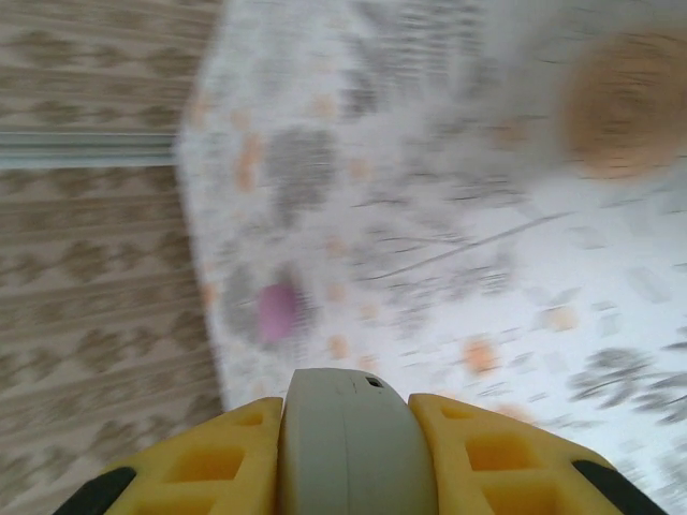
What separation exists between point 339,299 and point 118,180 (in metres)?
0.577

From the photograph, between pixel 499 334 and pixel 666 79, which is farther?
pixel 499 334

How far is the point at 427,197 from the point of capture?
21.4cm

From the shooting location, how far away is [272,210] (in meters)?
0.385

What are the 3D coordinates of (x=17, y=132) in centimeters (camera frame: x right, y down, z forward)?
(-49.0, -18.6, 61.8)

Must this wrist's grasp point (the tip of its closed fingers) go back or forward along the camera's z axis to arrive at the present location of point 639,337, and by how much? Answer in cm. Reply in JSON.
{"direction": "forward", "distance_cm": 4.6}

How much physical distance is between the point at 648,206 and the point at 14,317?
0.750 m

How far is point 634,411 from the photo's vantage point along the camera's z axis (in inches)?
5.65

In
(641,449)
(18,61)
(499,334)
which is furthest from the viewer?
(18,61)

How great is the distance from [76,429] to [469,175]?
682 mm

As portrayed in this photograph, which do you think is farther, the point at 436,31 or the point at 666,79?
the point at 436,31

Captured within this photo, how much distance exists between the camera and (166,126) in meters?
0.703

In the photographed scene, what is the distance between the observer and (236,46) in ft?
1.319

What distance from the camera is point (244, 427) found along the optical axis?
77mm

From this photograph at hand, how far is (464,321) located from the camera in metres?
0.205

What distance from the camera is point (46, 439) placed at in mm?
590

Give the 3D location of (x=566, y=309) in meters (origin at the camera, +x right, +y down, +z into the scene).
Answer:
(0.084, 0.020, 0.160)

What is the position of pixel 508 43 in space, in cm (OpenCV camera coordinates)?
(6.4, -8.4, 16.4)

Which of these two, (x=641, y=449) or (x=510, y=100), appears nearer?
(x=641, y=449)

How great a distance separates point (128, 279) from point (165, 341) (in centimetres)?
11.9

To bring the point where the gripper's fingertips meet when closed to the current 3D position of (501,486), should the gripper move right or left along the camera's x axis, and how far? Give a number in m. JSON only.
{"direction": "right", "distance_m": 0.020}

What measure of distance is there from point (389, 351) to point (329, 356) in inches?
3.27

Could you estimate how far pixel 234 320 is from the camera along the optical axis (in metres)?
0.538

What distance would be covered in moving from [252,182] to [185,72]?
0.897 ft

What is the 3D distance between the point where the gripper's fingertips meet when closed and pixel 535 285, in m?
0.110

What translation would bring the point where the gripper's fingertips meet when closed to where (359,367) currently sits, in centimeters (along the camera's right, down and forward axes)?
(0.8, 4.2, 20.3)

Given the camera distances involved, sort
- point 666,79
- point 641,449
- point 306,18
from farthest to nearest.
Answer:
point 306,18 > point 641,449 > point 666,79
